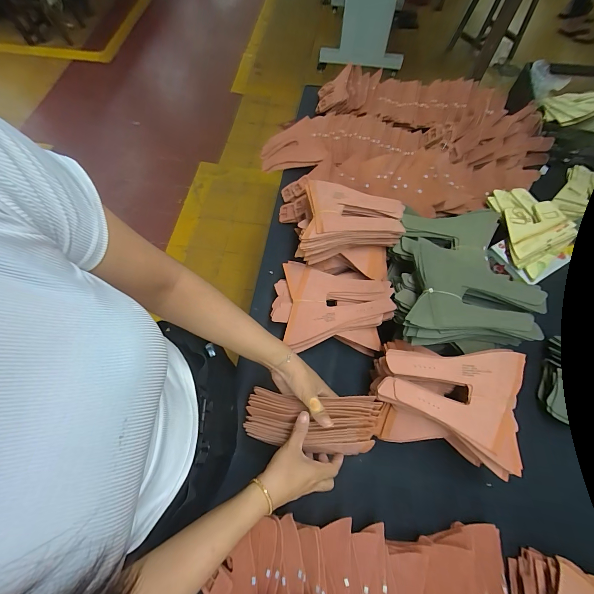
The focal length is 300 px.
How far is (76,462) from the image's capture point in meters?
0.178

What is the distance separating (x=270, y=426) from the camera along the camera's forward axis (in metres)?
0.490

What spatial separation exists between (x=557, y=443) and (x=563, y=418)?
4.5 centimetres

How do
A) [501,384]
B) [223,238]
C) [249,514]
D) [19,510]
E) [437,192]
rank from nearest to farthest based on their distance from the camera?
[19,510], [249,514], [501,384], [437,192], [223,238]

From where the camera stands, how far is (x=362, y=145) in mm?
737

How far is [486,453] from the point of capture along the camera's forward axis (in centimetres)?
41.4

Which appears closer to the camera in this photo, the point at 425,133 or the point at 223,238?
the point at 425,133

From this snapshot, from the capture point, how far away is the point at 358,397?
16.95 inches

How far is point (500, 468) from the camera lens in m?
0.415

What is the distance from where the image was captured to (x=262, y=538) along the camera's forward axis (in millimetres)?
454

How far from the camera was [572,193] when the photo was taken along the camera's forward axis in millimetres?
715

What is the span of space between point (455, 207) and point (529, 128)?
29.2 centimetres

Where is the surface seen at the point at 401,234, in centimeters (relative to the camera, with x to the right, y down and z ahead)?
(19.6, -11.8, 55.5)

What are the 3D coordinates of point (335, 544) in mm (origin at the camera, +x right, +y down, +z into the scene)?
(57, 366, 437)

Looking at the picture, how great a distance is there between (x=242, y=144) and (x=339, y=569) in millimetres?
1912

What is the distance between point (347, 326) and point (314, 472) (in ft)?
0.832

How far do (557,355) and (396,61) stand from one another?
2.248 metres

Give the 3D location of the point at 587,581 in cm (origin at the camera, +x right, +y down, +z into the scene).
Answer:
(40.2, 39.4, 40.9)

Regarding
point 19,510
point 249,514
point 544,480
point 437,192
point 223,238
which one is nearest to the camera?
point 19,510

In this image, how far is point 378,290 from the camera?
56.8 cm

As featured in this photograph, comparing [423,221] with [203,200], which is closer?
[423,221]

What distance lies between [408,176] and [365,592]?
0.735m

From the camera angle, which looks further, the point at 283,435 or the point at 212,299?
the point at 283,435
